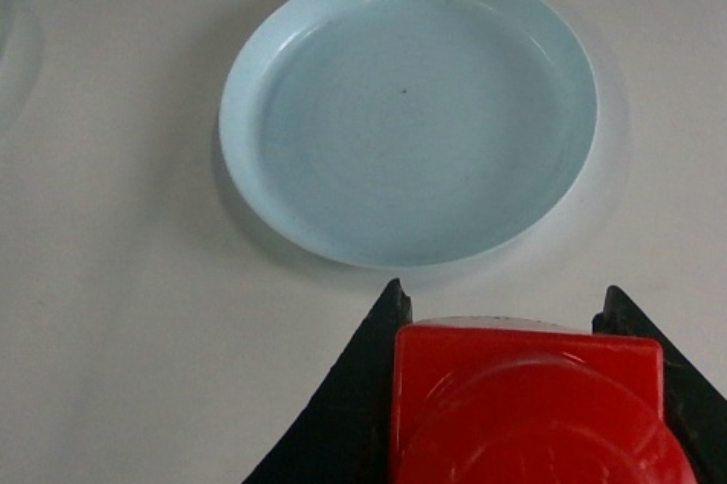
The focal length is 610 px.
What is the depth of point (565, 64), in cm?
31.6
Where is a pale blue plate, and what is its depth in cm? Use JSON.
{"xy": [410, 109], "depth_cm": 31.1}
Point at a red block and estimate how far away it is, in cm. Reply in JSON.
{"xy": [536, 419], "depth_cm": 6.3}
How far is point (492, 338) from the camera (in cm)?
7.4
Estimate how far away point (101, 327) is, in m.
0.26
